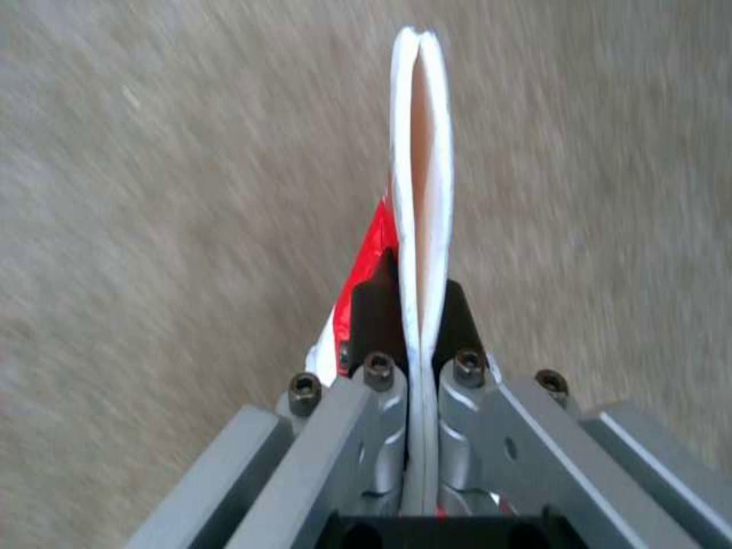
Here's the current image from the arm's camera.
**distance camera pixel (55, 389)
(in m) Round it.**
0.22

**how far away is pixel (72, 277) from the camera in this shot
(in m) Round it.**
0.23

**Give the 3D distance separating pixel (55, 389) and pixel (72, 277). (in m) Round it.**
0.05

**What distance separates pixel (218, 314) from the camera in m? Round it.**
0.23

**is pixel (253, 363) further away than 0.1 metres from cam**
Yes

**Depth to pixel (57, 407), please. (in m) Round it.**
0.22

